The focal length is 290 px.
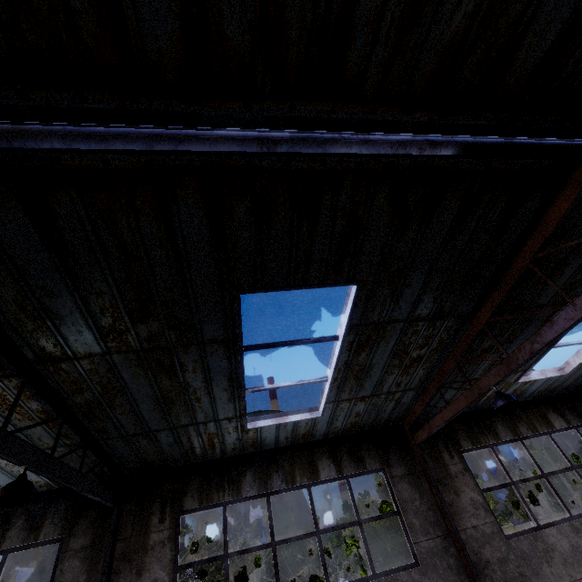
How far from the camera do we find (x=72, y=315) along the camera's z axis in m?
3.98

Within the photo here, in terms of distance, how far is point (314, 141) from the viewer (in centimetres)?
291

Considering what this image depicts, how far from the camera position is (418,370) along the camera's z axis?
7.05 metres

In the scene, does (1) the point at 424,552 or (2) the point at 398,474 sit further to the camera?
(2) the point at 398,474

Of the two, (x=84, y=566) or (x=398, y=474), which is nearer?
(x=84, y=566)

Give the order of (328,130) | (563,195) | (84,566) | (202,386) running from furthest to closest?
(84,566), (202,386), (563,195), (328,130)

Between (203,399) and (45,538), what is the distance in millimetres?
5089

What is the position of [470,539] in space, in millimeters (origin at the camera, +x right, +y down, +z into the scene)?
(4487, 6213, 7270)

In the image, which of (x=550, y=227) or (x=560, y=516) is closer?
(x=550, y=227)

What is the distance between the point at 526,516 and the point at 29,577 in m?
101

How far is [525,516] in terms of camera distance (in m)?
32.5

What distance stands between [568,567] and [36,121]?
1299cm

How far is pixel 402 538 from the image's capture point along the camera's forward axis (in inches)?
886

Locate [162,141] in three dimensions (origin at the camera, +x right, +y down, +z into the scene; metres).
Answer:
(-1.17, -1.36, 2.65)

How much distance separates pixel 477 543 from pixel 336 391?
17.4 ft

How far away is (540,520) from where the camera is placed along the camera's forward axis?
29109 mm

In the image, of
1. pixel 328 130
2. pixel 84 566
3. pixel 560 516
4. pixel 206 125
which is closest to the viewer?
pixel 206 125

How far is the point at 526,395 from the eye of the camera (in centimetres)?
971

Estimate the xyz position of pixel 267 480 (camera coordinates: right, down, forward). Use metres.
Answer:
(-0.62, 5.04, 7.74)

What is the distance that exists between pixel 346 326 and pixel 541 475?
8.50m

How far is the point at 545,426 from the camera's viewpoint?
31.1ft

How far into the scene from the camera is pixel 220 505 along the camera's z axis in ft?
24.1

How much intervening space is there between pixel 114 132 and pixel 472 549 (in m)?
10.8
